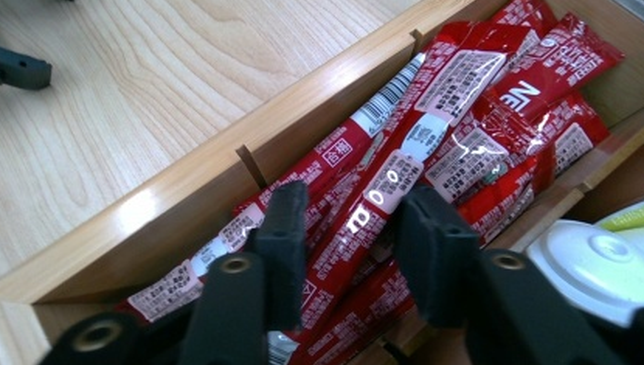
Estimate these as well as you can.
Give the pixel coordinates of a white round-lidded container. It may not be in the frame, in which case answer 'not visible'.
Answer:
x=593, y=260
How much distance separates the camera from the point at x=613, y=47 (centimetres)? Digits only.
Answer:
12.6
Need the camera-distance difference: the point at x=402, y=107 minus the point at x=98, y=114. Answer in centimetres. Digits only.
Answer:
-8.9
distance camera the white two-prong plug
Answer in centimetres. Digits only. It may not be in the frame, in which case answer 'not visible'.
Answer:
not visible
